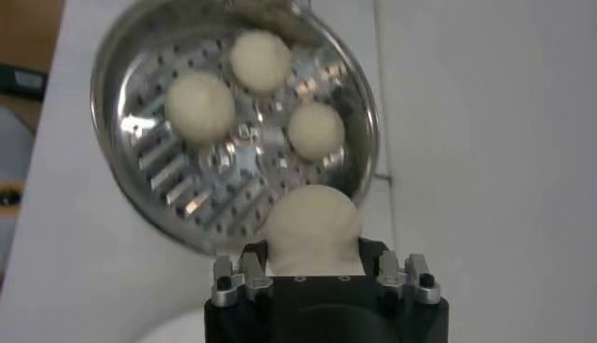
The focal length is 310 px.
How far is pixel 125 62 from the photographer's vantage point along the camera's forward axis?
31.9cm

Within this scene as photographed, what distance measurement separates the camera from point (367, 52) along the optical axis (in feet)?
2.319

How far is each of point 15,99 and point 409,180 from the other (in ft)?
4.228

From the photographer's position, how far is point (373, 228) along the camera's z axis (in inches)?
23.49

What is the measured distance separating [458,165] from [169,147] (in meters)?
0.450

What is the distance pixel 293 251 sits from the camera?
0.228 metres

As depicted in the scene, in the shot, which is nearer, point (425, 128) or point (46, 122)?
point (46, 122)

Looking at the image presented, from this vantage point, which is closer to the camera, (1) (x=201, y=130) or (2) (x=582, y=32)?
(1) (x=201, y=130)

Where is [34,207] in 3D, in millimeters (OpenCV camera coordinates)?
(-349, 39, 398)

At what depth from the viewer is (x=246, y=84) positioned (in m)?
0.377

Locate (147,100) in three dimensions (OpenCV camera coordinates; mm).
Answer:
(-171, -86, 341)

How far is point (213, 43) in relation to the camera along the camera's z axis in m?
0.392

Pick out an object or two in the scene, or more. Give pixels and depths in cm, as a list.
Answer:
- perforated tray (187, 178): 33.8 cm
- held bun (312, 228): 23.0 cm

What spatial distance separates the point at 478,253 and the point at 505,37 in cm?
33.5

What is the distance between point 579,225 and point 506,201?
88 mm

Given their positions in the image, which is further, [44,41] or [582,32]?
[44,41]

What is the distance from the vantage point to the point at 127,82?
0.328 meters

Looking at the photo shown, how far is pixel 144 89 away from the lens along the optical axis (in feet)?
1.121
